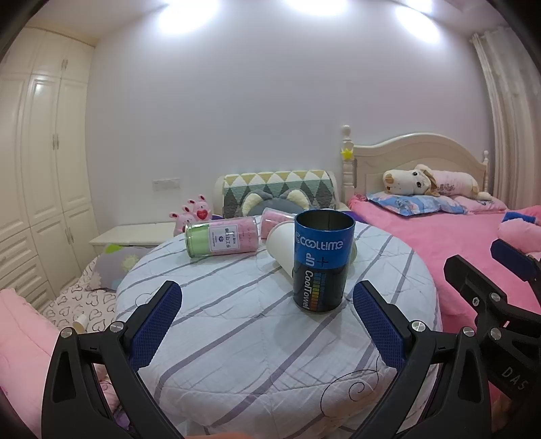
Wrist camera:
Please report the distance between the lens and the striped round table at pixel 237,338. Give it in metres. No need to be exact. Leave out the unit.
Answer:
0.19
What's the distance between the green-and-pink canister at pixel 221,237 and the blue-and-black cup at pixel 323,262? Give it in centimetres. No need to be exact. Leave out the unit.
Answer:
21
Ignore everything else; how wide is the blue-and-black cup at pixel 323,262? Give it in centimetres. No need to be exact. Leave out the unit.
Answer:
6
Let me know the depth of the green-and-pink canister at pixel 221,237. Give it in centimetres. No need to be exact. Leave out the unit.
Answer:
36
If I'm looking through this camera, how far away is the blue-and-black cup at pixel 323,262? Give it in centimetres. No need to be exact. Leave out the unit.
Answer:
20
